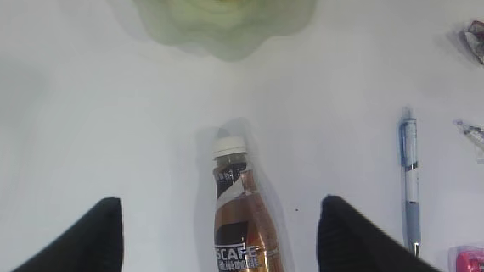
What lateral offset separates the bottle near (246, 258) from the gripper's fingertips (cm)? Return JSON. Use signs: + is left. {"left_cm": -2.6}
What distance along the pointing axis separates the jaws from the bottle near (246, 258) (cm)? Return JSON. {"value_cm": 19.0}
